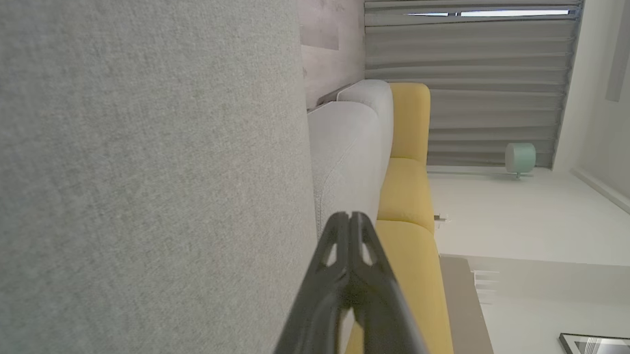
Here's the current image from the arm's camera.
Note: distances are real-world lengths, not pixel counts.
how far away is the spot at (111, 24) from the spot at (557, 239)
They're about 253.5 cm apart.
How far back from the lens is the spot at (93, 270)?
12.7 cm.
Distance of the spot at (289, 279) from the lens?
It's 31.1 cm away.
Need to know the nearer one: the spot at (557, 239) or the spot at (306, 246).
The spot at (306, 246) is closer to the camera.
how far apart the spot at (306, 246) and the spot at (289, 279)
6.7 cm
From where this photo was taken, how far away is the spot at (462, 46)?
The spot at (462, 46) sits about 323.7 cm away.
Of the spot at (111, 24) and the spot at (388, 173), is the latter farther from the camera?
Yes.
